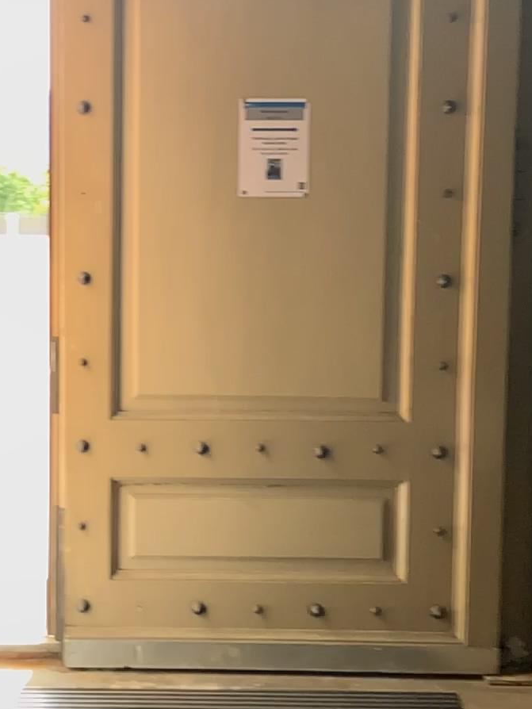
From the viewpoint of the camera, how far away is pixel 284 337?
3.91 m

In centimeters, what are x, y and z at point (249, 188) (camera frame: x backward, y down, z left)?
(-383, -50, 5)

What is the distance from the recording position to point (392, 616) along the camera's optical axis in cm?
406

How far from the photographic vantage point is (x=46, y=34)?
12.3 ft

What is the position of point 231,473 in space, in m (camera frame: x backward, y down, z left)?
(-3.96, 0.37, 0.11)

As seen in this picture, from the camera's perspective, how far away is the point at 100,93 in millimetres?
3757

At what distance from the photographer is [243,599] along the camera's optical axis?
4023 mm

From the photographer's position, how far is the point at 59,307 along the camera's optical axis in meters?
3.83

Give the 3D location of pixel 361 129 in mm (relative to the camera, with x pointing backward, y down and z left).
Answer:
(-3839, -680, -289)

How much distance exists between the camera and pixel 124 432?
392 centimetres

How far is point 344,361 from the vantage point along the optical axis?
3.93m

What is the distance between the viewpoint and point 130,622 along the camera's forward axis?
3998 millimetres
